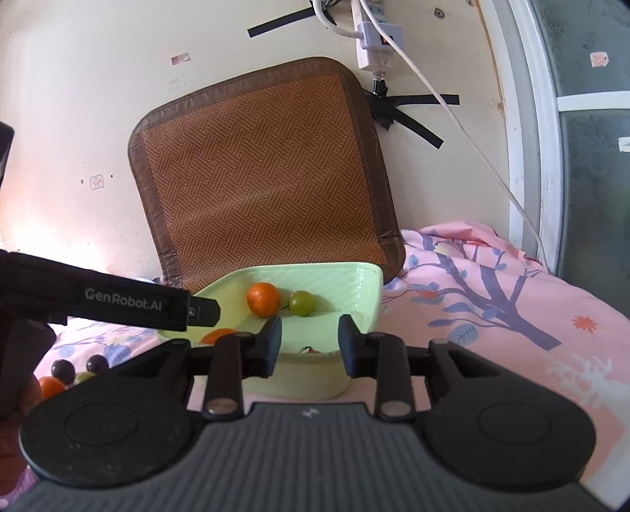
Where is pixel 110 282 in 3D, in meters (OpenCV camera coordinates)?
(-0.087, 0.014, 0.108)

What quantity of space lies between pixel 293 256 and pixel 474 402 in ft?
1.28

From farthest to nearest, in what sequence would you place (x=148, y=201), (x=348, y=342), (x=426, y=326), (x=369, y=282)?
(x=148, y=201), (x=369, y=282), (x=426, y=326), (x=348, y=342)

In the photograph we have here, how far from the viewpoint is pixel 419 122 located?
0.41m

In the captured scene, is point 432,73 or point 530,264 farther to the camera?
point 432,73

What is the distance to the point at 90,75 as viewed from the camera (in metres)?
0.36

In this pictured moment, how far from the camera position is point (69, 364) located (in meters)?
0.21

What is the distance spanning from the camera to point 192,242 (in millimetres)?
439

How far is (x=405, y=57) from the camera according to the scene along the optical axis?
0.28 meters

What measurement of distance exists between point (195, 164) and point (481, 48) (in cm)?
54.4

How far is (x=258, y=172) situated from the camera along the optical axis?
0.41 m

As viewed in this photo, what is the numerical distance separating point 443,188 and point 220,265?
0.38m

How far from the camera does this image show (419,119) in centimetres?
41.1

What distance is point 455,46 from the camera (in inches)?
14.60

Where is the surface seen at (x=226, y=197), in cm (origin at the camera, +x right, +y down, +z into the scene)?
(-12.0, -8.1, 42.1)

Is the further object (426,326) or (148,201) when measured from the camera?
(148,201)

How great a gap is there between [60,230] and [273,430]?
2.075 feet

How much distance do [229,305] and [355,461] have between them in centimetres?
28.2

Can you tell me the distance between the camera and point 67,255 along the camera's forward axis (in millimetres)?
452

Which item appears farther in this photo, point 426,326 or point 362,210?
point 362,210

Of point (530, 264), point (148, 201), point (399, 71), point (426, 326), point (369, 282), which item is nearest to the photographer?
point (426, 326)

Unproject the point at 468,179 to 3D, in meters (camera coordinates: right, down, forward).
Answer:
(0.276, -0.124, 0.439)

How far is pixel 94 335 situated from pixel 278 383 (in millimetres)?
293
